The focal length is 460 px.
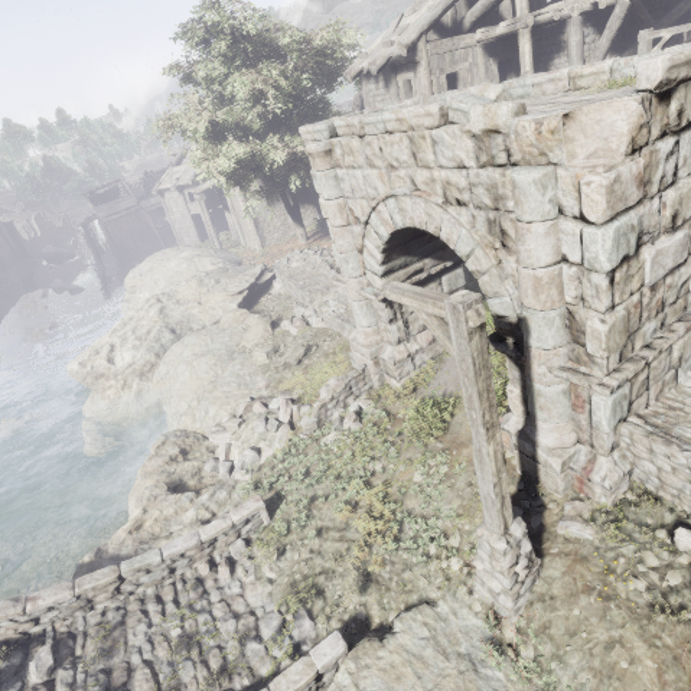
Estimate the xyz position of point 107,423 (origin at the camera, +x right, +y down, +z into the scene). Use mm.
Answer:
(-9560, 3089, 19960)

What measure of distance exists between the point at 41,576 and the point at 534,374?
14.2 m

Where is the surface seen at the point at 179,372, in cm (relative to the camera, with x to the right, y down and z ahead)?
(-635, 100, 1869)

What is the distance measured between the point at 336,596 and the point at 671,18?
20.3 metres

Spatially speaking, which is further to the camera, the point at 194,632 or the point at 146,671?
the point at 194,632

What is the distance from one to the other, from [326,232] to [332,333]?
16.1 m

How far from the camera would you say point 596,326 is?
578 centimetres

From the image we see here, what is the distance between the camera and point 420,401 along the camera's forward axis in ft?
35.4

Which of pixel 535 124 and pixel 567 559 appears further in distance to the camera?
pixel 567 559

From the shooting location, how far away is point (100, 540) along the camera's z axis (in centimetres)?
1405

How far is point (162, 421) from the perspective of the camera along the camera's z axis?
785 inches

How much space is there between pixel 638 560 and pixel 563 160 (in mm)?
5468

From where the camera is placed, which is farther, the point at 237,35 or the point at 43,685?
the point at 237,35

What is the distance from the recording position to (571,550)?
22.2ft

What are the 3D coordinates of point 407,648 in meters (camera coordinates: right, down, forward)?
(0.96, 4.47, 7.06)

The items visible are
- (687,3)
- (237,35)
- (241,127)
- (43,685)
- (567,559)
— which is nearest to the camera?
(567,559)

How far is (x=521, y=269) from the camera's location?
6158 mm

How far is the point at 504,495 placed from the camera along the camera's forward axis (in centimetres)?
605

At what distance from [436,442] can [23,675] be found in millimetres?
7951

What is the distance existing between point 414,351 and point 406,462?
2.97m

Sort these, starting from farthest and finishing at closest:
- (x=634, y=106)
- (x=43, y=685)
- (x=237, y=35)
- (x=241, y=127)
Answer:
(x=241, y=127) → (x=237, y=35) → (x=43, y=685) → (x=634, y=106)

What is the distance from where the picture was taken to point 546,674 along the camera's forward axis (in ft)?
20.3

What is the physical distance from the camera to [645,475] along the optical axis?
6763 mm
